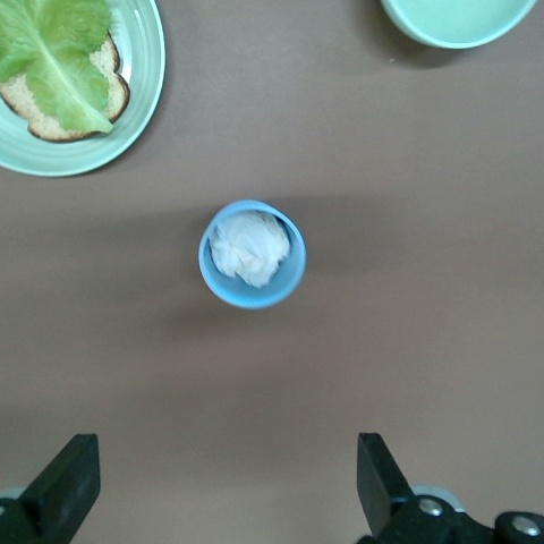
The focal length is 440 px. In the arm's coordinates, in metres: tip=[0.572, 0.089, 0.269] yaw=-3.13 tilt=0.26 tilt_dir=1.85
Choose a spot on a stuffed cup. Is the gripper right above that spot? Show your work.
Stuffed cup: at (252, 254)
Where the gripper would land: (226, 264)
Gap right in the picture ≈ 0.022 m
Gap up in the picture ≈ 0.008 m
Picture right, in the arm's axes = (cos(yaw), sin(yaw)) = (cos(-3.13), sin(-3.13)) = (-1.000, -0.012)
Picture up, in the arm's axes = (-sin(yaw), cos(yaw)) = (0.012, -1.000)
Move = gap right × picture right + gap up × picture up = 0.022 × (-1.000, -0.012) + 0.008 × (0.012, -1.000) = (-0.022, -0.008) m
Goal = tip + move = (0.572, 0.089) + (-0.022, -0.008) = (0.550, 0.081) m
Length of the move = √((-0.022)² + (-0.008)²) = 0.023 m
Lined up (within 0.02 m)? 0.023 ≥ 0.02, so no
